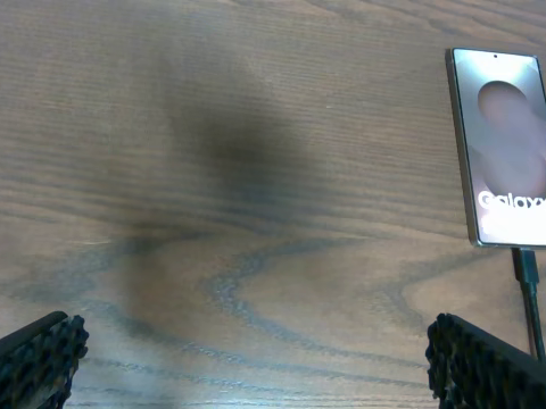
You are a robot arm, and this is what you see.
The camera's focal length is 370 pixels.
the phone seen at <515, 194> left or right of hand	right
forward gap from the jaw tips along the gripper's axis to the phone seen at <515, 194> (cm)	17.7
